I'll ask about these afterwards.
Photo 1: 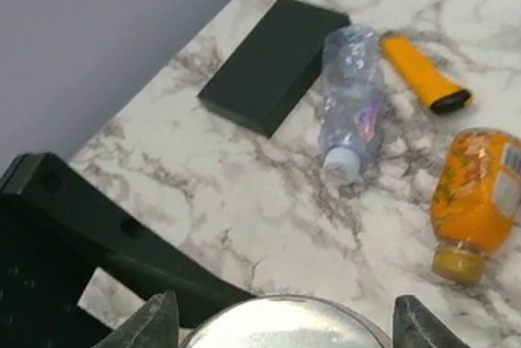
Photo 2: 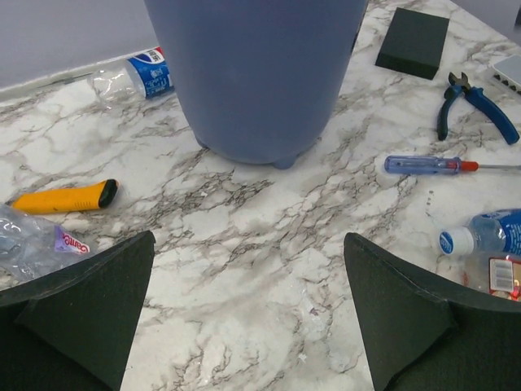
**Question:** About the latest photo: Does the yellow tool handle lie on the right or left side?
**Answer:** Left.

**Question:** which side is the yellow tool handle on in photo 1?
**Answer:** Right.

